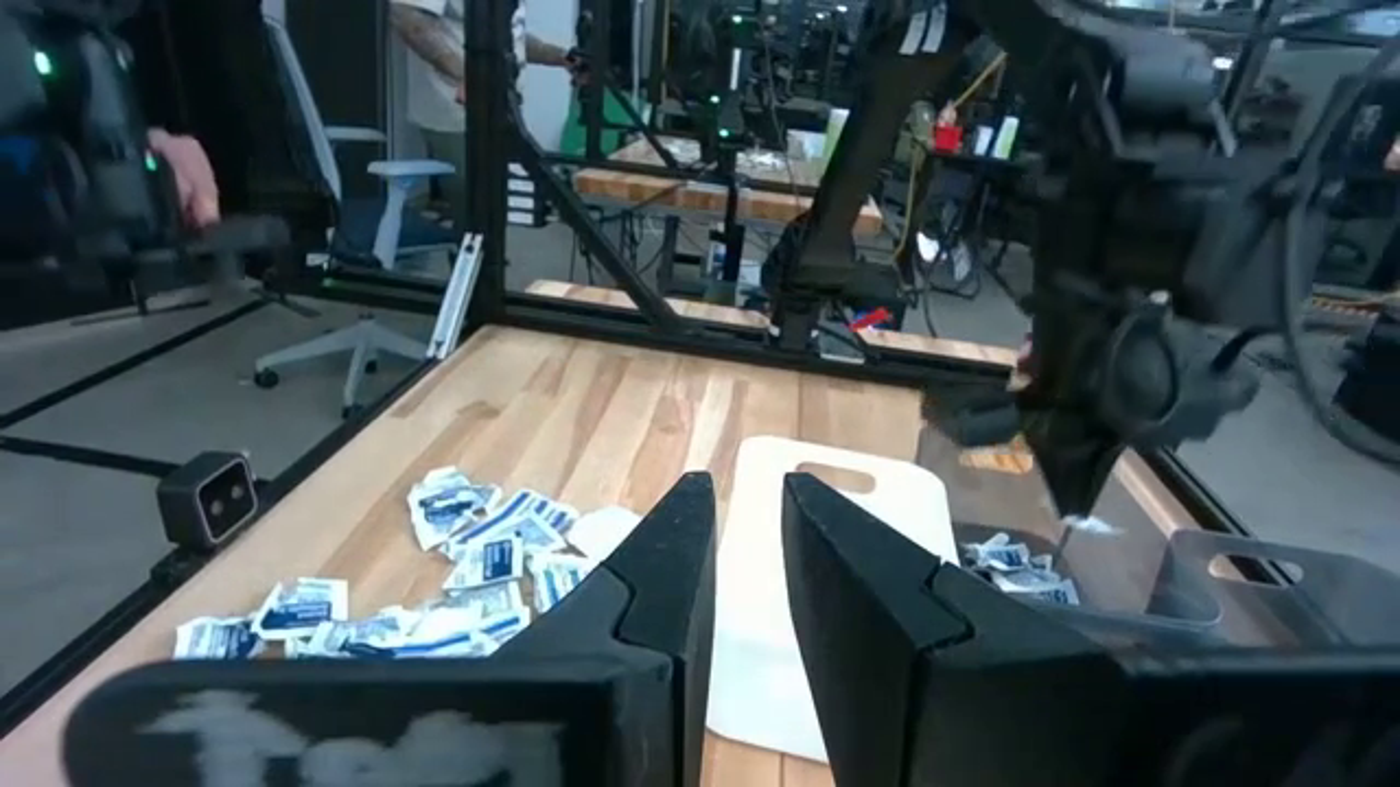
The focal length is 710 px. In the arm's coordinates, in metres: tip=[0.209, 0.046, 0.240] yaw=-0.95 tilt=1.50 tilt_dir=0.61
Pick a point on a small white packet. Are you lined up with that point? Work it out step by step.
Small white packet: pixel (302, 604)
Where the gripper would land if lowered vertically: below the picture
Error right in the picture ~ -0.230 m
Error up in the picture ~ 0.236 m
Picture right, in the arm's axes = (cos(yaw), sin(yaw)) = (cos(-0.95), sin(-0.95)) = (0.582, -0.813)
Picture up, in the arm's axes = (-sin(yaw), cos(yaw)) = (0.813, 0.582)
Move = error right * picture right + error up * picture up = -0.230 * (0.582, -0.813) + 0.236 * (0.813, 0.582) = (0.058, 0.324) m
New position = tip + move = (0.209, 0.046) + (0.058, 0.324) = (0.267, 0.370) m
Distance to move = sqrt(0.058**2 + 0.324**2) = 0.329 m
Lined up (within 0.02 m)? 0.329 >= 0.02, so no
